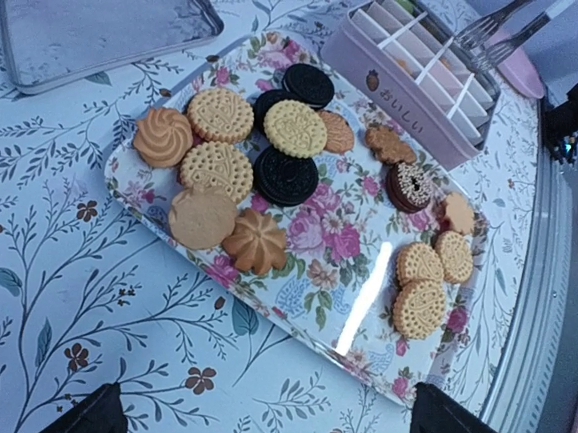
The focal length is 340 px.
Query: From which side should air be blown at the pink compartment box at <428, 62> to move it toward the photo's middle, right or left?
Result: Right
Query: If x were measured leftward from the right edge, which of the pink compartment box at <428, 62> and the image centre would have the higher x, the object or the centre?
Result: The centre
